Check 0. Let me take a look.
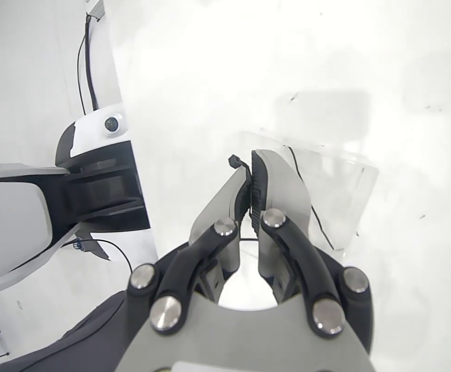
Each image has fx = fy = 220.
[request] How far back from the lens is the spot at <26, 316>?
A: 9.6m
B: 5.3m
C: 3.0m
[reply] C: 3.0m
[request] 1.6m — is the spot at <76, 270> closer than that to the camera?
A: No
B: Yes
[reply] A: No
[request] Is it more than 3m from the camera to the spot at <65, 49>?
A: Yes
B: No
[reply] B: No
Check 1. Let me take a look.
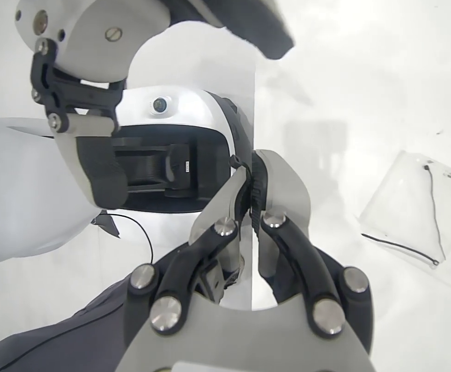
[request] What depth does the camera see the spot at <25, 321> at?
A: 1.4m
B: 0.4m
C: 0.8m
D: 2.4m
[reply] D: 2.4m
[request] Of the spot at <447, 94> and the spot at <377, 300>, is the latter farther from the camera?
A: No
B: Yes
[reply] B: Yes
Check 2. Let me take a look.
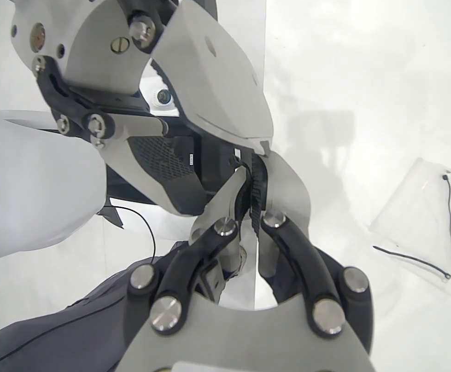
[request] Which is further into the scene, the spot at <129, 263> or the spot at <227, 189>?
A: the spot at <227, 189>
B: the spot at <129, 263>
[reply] B: the spot at <129, 263>
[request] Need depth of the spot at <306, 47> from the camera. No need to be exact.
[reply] 0.2m
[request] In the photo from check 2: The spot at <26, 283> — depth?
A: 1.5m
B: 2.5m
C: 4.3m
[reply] B: 2.5m
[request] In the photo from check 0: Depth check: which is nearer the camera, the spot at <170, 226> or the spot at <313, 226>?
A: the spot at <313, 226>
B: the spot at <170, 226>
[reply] A: the spot at <313, 226>
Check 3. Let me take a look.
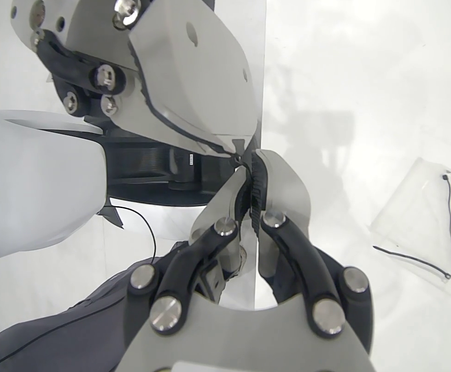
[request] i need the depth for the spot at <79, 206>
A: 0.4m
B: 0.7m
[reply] A: 0.4m
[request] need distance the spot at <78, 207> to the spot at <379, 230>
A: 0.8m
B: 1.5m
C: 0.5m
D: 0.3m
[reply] C: 0.5m
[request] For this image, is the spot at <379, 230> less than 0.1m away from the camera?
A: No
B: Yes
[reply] A: No
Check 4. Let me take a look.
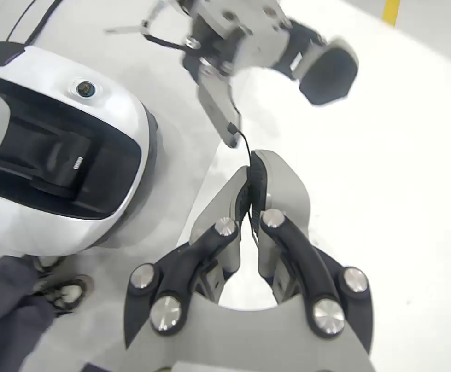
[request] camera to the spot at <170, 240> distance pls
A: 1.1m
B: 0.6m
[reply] A: 1.1m
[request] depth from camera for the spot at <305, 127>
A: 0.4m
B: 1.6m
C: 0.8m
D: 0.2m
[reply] A: 0.4m
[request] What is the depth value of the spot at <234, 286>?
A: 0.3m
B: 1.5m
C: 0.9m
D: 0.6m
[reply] A: 0.3m
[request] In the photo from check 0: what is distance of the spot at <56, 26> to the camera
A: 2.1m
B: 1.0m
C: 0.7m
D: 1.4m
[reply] D: 1.4m
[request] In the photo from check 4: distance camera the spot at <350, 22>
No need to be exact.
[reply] 0.4m
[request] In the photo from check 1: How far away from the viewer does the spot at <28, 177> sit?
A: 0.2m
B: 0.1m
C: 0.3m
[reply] C: 0.3m
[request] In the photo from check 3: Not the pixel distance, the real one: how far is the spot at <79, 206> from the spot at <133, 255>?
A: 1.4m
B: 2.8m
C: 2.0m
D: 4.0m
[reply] A: 1.4m
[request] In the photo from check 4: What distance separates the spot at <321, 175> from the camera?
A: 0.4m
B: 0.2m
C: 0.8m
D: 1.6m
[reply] A: 0.4m
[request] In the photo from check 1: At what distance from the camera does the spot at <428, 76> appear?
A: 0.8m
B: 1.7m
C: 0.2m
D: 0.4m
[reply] C: 0.2m
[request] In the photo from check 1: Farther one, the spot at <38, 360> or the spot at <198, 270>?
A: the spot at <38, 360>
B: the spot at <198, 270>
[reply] A: the spot at <38, 360>
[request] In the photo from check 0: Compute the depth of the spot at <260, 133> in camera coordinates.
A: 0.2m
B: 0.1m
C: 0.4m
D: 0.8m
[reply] A: 0.2m
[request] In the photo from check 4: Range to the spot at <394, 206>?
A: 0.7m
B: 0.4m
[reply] B: 0.4m
